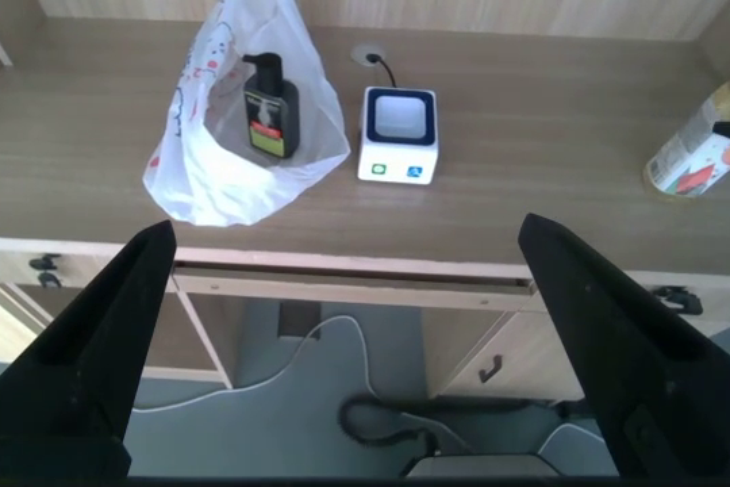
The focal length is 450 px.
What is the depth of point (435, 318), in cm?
108.3
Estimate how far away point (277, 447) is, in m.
1.054
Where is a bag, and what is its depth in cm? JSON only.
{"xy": [218, 183], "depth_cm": 47.1}
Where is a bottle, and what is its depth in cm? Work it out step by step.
Pixel: (269, 89)
Edge pixels: (269, 53), (275, 155)
Span in pixels = sqrt((275 - 269)^2 + (155 - 53)^2) = 102 px
Physical span ≈ 12.9 cm
Distance from the camera = focal length * physical span / span in pixels = 450 * 12.9 / 102 = 56.9 cm
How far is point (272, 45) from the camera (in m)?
0.633
